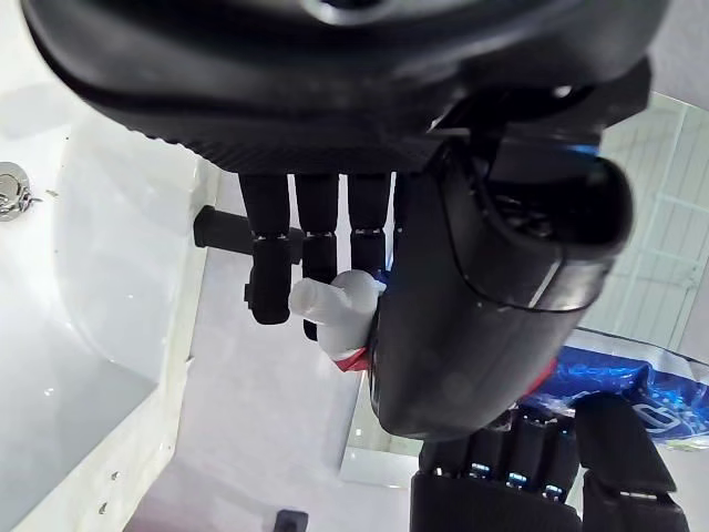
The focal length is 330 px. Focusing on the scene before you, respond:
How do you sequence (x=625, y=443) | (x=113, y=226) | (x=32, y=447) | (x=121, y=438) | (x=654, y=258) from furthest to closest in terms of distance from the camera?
(x=654, y=258)
(x=113, y=226)
(x=121, y=438)
(x=32, y=447)
(x=625, y=443)

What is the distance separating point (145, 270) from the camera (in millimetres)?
458

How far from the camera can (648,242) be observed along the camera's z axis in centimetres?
59.5

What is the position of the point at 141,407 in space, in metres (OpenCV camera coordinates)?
(-0.284, 0.156, 0.421)

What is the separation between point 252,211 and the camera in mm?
139

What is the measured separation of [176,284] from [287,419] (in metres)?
0.32

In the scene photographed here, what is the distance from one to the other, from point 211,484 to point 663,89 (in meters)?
1.05

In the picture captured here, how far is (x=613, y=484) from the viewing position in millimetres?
127

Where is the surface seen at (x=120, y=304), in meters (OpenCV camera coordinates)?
(-0.332, 0.031, 0.450)

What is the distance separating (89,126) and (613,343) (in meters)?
0.55

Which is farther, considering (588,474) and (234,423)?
(234,423)

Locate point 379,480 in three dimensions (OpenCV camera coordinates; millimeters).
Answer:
(15, 388, 665)

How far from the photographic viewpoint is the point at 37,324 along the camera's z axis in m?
0.38

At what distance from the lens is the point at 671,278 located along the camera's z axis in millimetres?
609

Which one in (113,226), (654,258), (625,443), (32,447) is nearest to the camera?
(625,443)

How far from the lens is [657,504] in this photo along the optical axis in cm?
12.0

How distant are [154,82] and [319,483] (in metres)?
0.75

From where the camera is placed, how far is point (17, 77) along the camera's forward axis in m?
0.31

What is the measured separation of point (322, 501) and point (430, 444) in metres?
0.59

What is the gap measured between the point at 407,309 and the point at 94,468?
42.5 cm

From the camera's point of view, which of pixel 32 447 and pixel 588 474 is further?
pixel 32 447

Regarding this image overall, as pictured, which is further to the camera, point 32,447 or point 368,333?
point 32,447

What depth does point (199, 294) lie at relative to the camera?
569 millimetres
